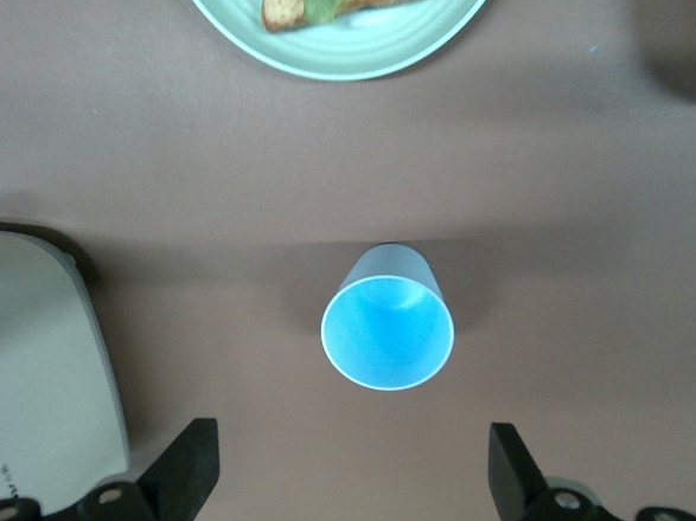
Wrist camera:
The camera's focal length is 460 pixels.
Depth aside, aligning with the light-blue cup needs a move of 12 mm to the right and 10 mm up.
The distance from the camera to the light-blue cup comes out to 342 mm.
